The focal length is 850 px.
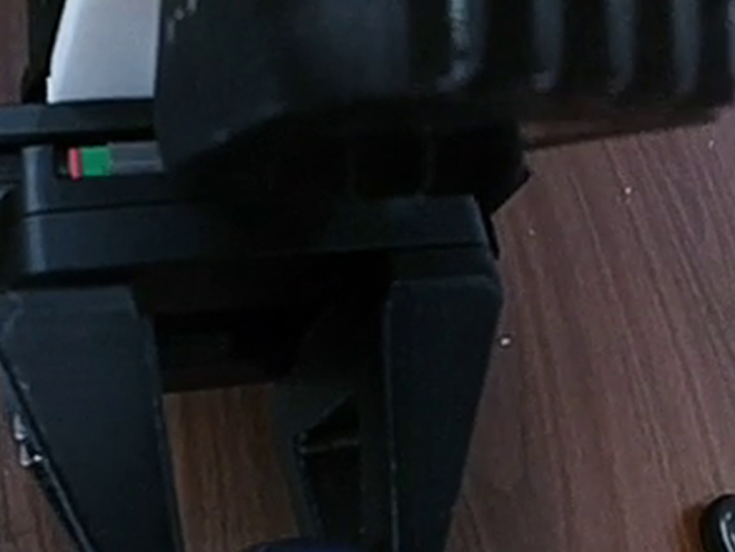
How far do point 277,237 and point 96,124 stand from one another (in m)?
0.03

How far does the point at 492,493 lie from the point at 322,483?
251 millimetres

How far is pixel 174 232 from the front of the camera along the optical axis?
0.11 meters

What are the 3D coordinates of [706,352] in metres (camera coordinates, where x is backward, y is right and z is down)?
(-0.480, 0.202, 0.043)

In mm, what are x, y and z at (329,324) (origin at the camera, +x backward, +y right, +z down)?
(-139, -6, 8)

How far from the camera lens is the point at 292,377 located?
0.16m

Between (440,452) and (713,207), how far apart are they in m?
0.48

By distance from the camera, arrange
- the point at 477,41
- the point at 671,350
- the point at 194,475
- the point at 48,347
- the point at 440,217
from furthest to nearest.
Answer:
the point at 671,350 > the point at 194,475 > the point at 440,217 > the point at 48,347 > the point at 477,41

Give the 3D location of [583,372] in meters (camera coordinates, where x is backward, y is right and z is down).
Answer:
(-0.435, 0.113, 0.050)

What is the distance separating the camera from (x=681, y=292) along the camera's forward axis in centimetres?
49.2

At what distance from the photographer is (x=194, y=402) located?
0.35m

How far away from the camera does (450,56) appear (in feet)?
0.15

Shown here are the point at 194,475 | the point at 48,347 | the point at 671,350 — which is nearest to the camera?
the point at 48,347

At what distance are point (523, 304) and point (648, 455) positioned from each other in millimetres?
105

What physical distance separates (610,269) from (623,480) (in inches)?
4.85

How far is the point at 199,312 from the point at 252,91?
88mm

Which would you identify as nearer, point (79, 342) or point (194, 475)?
point (79, 342)

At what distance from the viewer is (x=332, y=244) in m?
0.12

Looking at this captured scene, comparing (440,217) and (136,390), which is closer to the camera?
(136,390)

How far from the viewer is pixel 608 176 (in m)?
0.51

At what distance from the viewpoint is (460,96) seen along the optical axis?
0.155 feet

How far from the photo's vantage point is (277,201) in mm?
118

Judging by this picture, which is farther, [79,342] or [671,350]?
[671,350]
